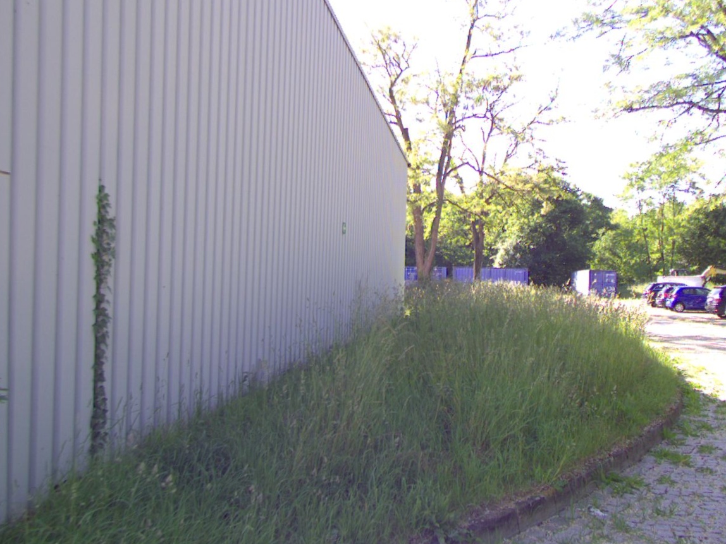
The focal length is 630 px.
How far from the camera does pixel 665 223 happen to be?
7087 cm

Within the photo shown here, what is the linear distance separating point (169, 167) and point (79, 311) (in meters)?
1.38

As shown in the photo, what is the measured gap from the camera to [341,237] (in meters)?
9.98

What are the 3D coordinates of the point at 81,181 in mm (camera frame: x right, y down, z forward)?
(-1709, -534, 3866)

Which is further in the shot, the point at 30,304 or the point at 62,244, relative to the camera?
the point at 62,244

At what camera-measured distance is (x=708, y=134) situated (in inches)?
761

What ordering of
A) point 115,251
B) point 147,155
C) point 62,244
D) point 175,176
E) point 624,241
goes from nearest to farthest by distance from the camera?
point 62,244, point 115,251, point 147,155, point 175,176, point 624,241

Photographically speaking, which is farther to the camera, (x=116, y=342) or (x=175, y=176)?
(x=175, y=176)

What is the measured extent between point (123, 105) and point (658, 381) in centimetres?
694

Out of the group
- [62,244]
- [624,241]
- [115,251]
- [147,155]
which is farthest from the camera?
[624,241]

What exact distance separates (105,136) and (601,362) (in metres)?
5.49

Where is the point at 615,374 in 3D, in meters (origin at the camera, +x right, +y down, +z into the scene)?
(2.90, 1.14, 7.14)

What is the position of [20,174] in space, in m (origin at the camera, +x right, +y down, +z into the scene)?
(-1.80, -0.49, 3.35)

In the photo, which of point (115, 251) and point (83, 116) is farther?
point (115, 251)

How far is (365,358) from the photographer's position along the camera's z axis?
5344 millimetres

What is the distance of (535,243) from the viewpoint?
72093 millimetres

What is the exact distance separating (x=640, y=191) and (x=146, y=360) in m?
76.1

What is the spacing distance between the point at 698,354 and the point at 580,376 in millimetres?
9460

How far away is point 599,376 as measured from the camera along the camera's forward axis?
280 inches

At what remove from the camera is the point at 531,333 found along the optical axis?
23.6 ft

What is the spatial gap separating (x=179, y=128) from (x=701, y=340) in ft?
55.0

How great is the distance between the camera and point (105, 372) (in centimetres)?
410

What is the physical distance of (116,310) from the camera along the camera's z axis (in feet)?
13.9
